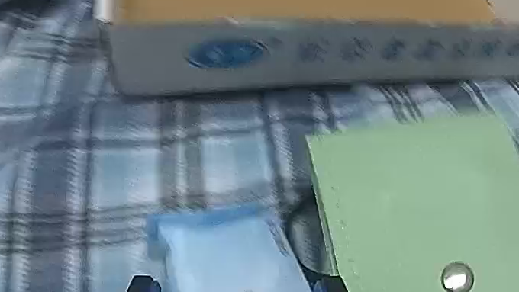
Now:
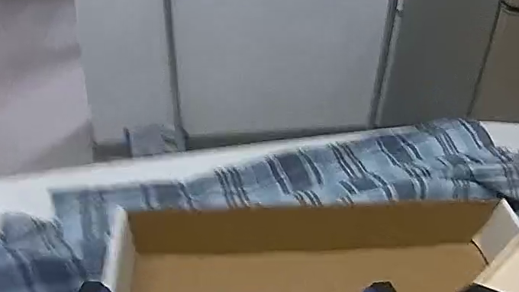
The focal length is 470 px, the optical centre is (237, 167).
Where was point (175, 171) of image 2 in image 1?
out of view
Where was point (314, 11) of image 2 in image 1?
out of view
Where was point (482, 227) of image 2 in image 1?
out of view
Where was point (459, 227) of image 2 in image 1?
out of view
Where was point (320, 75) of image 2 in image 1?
out of view
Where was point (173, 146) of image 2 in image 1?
out of view
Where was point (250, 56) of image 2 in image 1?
out of view
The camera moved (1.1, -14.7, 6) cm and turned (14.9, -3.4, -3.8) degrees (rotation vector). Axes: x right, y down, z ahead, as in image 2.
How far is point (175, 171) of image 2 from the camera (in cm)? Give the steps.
In image 1: out of view, so can't triangulate
Estimated depth: about 34.7 cm
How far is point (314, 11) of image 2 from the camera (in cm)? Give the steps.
In image 1: out of view, so can't triangulate
Estimated depth: about 128.4 cm
